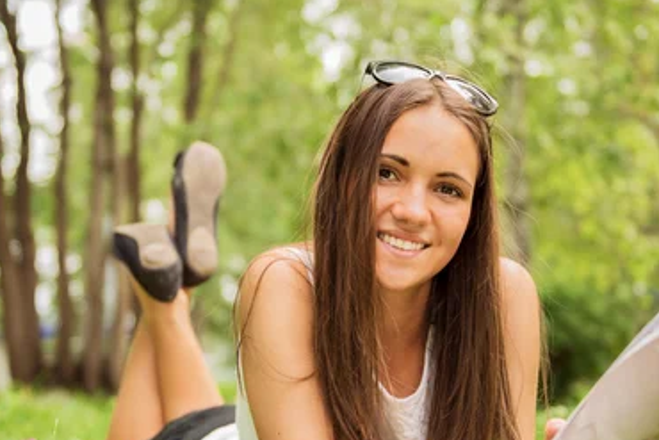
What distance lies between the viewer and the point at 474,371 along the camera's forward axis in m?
2.63

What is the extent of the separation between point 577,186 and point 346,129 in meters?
9.20

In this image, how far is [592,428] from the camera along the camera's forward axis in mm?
1679

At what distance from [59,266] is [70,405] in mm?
3838

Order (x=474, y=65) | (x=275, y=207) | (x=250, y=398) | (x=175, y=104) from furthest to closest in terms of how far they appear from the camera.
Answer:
(x=175, y=104) → (x=275, y=207) → (x=474, y=65) → (x=250, y=398)

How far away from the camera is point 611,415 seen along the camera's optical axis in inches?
64.9

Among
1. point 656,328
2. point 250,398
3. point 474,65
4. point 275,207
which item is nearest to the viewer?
point 656,328

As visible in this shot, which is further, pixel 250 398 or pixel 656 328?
pixel 250 398

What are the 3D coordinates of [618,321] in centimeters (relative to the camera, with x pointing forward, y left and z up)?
(1164, -327, -115)

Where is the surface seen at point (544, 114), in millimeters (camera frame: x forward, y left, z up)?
(10688, -2212, 1082)

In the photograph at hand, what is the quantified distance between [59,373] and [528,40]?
5.68 metres

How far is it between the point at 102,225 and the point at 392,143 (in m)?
8.48

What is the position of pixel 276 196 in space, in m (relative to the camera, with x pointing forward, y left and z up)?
(12.69, 0.65, 0.28)

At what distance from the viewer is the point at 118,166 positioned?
10367 millimetres

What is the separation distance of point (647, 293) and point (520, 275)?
8.78m

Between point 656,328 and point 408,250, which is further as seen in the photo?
point 408,250

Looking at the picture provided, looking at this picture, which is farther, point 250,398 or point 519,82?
point 519,82

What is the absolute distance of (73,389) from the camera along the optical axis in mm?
10395

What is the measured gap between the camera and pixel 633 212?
41.9ft

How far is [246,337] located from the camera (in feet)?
7.96

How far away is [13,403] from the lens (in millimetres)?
5916

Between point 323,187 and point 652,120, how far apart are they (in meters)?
11.6

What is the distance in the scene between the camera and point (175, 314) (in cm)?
394
